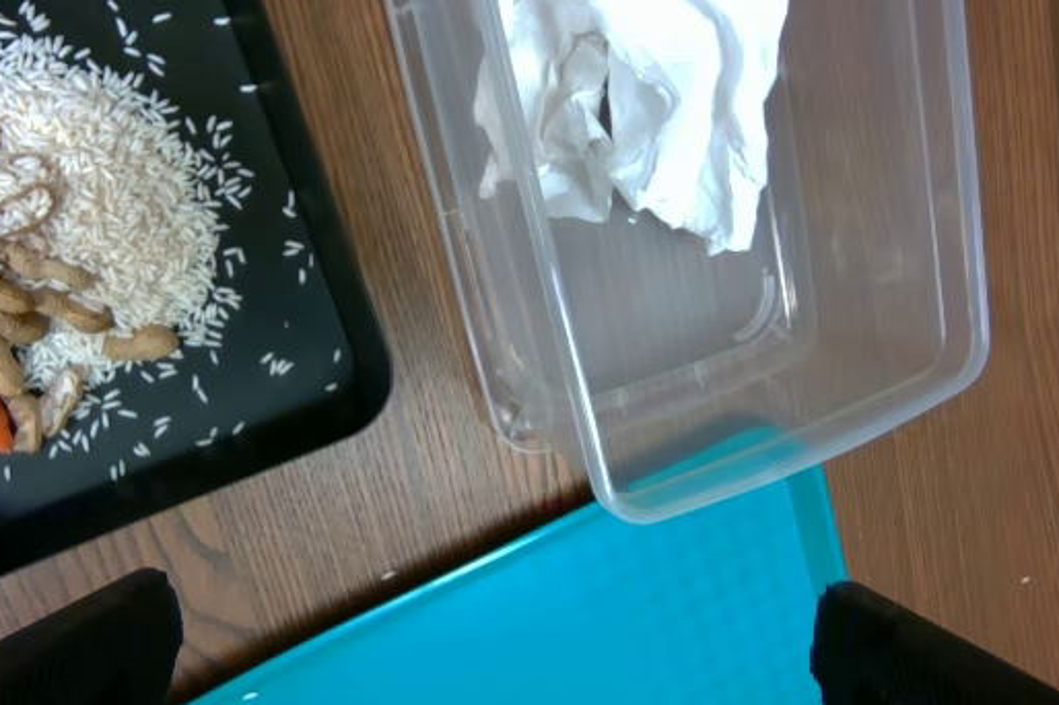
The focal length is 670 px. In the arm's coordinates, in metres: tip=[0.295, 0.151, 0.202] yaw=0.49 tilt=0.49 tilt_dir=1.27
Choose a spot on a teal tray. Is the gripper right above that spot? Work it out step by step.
Teal tray: at (623, 629)
Spot straight below the gripper: (327, 393)
Gap right in the image: about 0.150 m
Gap up in the image: about -0.133 m
Image right, in the arm's axes = (cos(yaw), sin(yaw)) = (cos(0.49), sin(0.49)) = (0.882, 0.471)
Image up, in the arm's axes = (-sin(yaw), cos(yaw)) = (-0.471, 0.882)
Move = gap right * image right + gap up * image up = 0.150 * (0.882, 0.471) + (-0.133) * (-0.471, 0.882) = (0.195, -0.047) m
Target = tip + move = (0.295, 0.151) + (0.195, -0.047) = (0.490, 0.104) m
Length of the move = sqrt(0.195^2 + (-0.047)^2) = 0.201 m
Lined up (within 0.02 m)? 0.201 >= 0.02, so no
